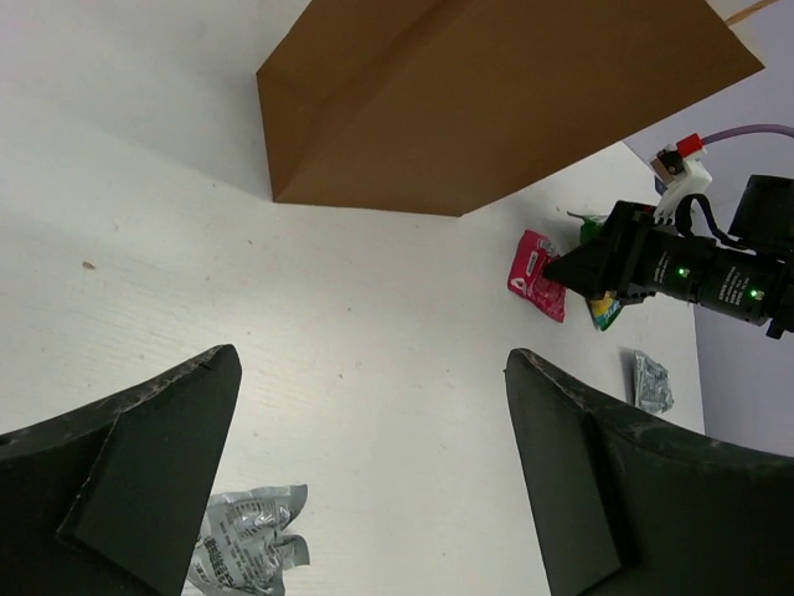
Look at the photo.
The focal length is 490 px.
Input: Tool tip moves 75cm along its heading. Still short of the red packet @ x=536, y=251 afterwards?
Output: no
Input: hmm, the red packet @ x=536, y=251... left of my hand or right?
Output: Looks like right.
